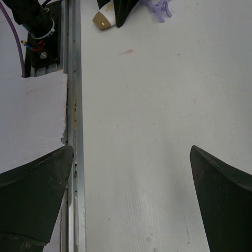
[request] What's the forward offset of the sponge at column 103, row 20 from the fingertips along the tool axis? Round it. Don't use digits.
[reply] thirty-eight centimetres
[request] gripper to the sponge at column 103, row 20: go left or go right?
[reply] left
